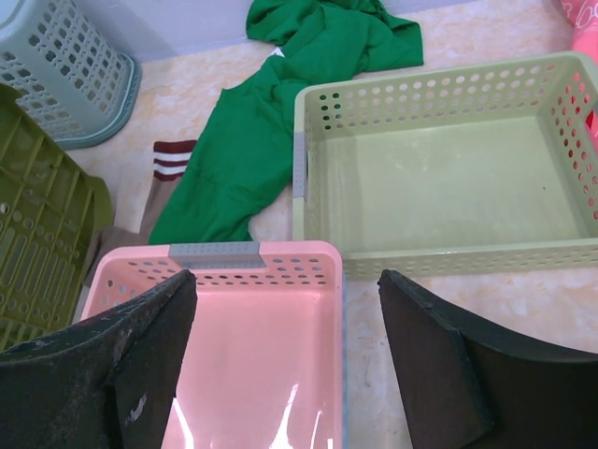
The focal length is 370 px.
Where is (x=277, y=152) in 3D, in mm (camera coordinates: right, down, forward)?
(-26, -89, 434)

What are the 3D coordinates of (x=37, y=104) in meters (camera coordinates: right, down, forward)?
(-0.359, -0.170, 0.498)

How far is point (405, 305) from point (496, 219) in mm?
318

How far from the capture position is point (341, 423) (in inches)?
8.81

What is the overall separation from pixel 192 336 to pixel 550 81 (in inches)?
17.95

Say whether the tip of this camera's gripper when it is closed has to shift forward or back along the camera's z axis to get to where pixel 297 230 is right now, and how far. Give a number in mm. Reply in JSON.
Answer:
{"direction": "forward", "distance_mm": 178}

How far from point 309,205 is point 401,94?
0.167 metres

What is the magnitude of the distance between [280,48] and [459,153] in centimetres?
28.6

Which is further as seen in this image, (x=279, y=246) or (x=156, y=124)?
(x=156, y=124)

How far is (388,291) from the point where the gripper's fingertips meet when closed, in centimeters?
3.9

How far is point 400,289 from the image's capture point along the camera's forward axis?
0.122 m

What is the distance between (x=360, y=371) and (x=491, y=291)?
149mm

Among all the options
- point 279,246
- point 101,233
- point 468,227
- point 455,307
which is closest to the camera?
point 455,307

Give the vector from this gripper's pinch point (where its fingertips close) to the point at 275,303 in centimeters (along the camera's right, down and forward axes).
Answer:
(-1.9, 5.3, 20.5)

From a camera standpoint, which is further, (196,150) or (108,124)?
(108,124)

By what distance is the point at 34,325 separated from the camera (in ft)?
1.201

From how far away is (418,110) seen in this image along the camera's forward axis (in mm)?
424

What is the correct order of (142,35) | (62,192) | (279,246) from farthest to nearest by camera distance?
(142,35) → (62,192) → (279,246)

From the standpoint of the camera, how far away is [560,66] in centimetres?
37.1

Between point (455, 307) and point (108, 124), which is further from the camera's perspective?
point (108, 124)

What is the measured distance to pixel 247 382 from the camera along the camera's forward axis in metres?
0.331

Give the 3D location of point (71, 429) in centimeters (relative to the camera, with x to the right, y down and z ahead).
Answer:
(-4.1, 3.7, 6.5)

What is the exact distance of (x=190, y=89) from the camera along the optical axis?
1.881ft

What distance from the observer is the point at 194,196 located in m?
0.456

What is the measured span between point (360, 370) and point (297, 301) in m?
0.087

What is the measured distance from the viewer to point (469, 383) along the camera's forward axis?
0.248 feet

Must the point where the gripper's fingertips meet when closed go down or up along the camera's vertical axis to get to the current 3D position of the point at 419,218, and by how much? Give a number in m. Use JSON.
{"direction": "up", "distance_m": 0.030}
